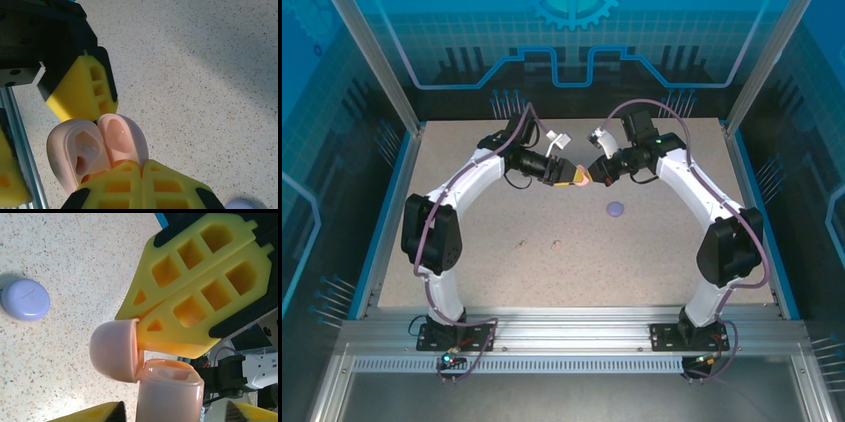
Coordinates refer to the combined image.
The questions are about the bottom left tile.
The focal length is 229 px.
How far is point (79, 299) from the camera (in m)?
0.33
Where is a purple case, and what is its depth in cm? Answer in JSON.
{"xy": [25, 299], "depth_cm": 25.0}
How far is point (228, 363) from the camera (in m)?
0.50
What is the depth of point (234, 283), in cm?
9.2
